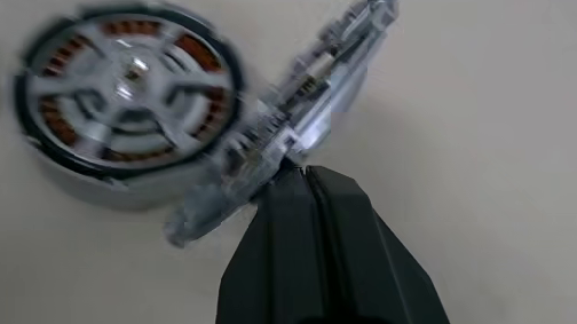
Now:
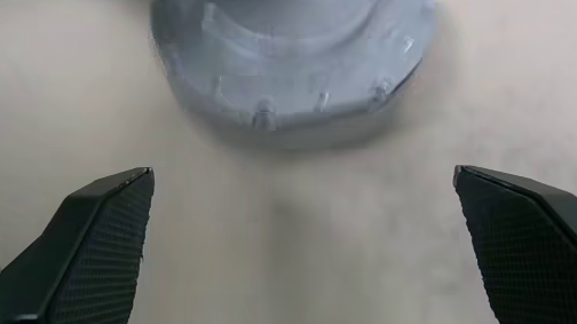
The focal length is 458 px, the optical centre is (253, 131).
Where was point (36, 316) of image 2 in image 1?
on the gripper
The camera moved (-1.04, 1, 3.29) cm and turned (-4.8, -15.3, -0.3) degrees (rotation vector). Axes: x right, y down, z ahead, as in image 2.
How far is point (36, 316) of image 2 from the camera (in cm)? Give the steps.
Match in image 1: it moves with the camera, so can't triangulate
Depth by eye ≈ 5.4 cm
